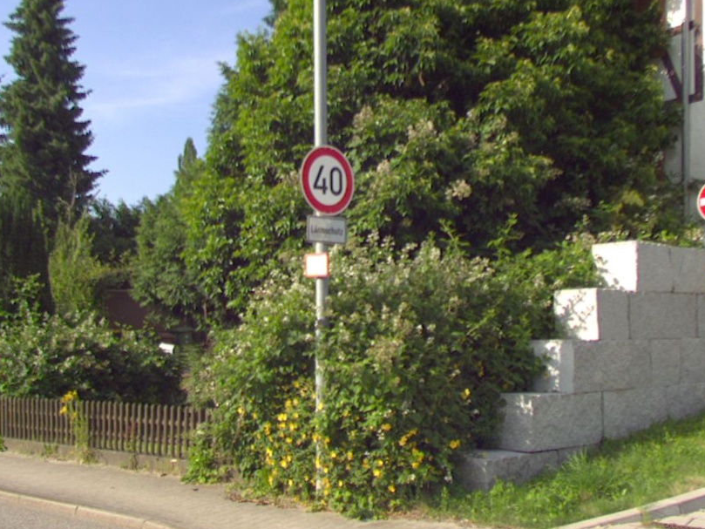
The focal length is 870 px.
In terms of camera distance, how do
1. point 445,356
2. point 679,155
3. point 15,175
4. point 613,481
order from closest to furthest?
point 613,481
point 445,356
point 679,155
point 15,175

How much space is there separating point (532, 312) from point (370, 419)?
2547mm

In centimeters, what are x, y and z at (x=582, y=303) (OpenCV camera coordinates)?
(227, 39, 883)

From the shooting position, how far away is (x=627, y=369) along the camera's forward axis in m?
9.02

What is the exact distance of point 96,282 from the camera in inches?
889

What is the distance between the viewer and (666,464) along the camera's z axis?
7776 mm

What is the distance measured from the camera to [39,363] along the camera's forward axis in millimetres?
13279

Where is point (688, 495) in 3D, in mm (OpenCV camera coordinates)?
(2630, 1776, 6936)

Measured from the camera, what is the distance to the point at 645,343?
30.5 ft

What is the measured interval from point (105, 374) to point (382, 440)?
792 centimetres

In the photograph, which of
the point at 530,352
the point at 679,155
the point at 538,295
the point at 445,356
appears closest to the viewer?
the point at 445,356

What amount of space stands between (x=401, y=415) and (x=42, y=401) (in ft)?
24.9

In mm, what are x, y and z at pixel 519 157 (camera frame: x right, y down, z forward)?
(2187, -1357, 11836)

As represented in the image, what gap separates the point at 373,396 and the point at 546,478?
1.81 metres

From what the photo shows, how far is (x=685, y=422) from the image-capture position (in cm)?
944

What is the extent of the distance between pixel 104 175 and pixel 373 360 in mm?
25770

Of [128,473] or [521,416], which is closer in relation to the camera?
[521,416]

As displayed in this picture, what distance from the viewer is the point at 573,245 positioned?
36.6ft

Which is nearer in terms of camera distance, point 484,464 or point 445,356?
point 484,464

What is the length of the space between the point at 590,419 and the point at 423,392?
199 centimetres

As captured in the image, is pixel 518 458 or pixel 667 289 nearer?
pixel 518 458

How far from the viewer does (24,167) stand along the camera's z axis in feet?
94.6

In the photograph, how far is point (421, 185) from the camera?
10.6 m
